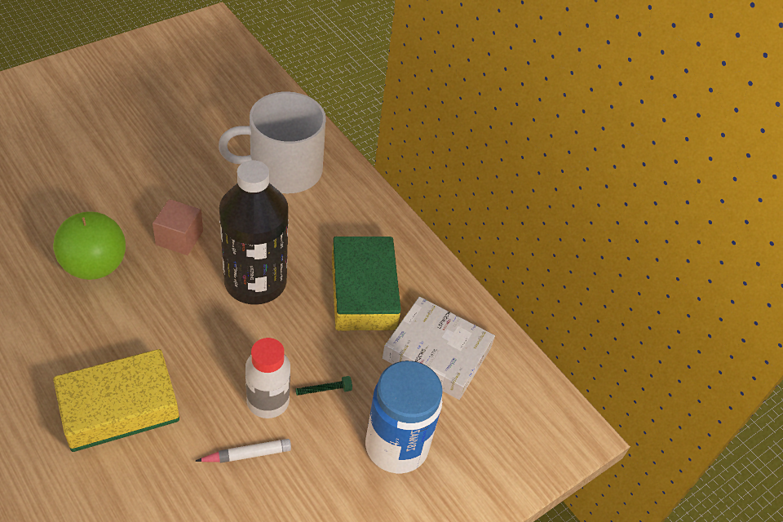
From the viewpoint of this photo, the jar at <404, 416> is 0.773m away.
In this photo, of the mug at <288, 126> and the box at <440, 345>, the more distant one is the mug.
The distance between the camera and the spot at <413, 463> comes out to 0.842m.
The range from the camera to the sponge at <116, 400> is 0.838m.
